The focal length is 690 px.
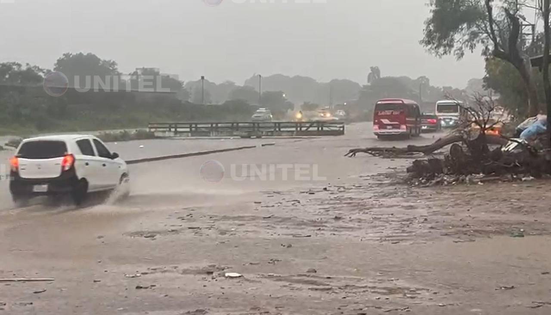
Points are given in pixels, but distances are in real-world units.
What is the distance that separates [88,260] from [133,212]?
4.73 meters

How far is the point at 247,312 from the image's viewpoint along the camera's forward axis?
6.28 meters

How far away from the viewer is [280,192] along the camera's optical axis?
16969 mm

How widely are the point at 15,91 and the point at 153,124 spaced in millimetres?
12928

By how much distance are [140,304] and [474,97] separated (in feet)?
52.0

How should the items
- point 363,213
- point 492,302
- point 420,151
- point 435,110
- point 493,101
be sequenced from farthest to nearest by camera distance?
point 435,110, point 420,151, point 493,101, point 363,213, point 492,302

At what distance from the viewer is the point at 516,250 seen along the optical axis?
9.04 m

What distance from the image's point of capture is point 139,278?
308 inches

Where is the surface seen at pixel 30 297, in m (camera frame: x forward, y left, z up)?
(7.01, 2.49, -1.41)

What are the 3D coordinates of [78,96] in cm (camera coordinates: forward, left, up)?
(6762, 1927, 594)

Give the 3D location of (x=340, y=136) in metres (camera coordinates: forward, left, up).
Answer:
(53.66, -5.03, 1.64)

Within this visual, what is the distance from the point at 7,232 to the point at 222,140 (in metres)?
38.3

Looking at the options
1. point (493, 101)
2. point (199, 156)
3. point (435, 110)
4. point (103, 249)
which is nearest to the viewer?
point (103, 249)

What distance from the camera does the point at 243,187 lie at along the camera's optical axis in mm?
18500

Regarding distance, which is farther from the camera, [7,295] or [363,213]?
[363,213]

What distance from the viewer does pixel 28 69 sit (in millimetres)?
71875

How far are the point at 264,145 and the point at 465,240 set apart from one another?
31.2 meters

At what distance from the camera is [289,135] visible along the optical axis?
5753cm

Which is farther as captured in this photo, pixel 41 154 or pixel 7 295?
pixel 41 154

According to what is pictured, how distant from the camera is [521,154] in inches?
667

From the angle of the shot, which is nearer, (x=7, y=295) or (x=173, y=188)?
(x=7, y=295)

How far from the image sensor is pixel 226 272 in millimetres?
8070

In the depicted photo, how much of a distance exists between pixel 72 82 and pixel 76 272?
69286 millimetres
